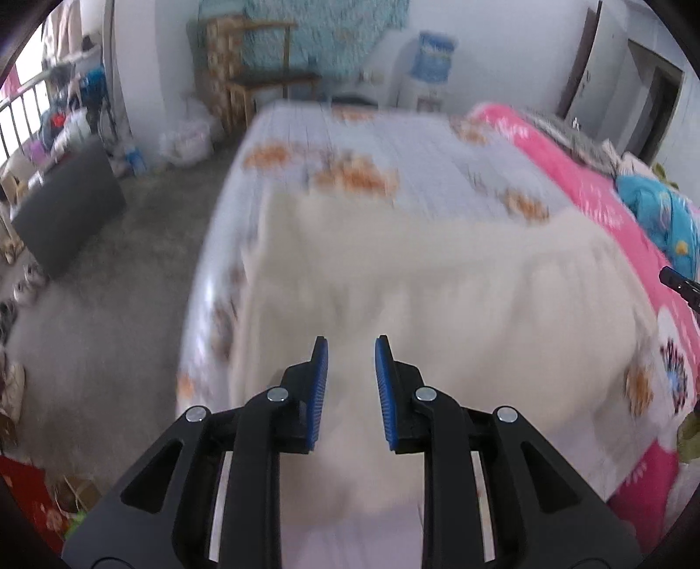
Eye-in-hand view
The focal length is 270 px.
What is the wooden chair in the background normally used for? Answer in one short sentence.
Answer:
It is normally used for sitting on.
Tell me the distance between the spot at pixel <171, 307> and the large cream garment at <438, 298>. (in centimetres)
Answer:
Around 78.9 centimetres.
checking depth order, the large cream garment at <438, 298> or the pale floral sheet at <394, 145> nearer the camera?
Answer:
The large cream garment.
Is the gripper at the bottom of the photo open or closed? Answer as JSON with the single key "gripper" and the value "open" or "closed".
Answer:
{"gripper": "open"}
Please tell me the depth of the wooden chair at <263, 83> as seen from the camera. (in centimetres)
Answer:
Around 88.1 centimetres.
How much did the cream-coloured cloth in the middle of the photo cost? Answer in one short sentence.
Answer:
I can't tell its price from the photo.
